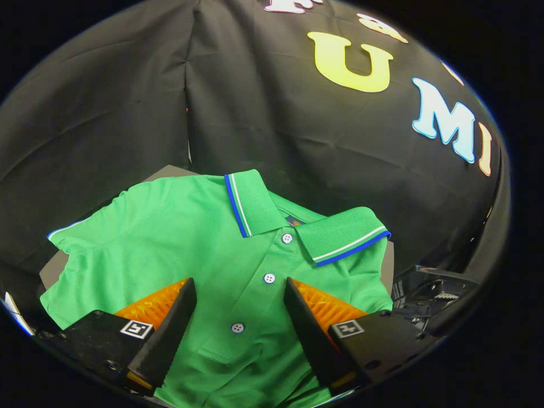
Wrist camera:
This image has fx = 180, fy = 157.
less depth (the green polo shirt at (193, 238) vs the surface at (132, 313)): surface at (132, 313)
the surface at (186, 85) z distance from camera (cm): 51
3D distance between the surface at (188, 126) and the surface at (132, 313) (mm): 788
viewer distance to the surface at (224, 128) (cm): 65
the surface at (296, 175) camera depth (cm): 75
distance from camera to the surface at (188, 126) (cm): 65
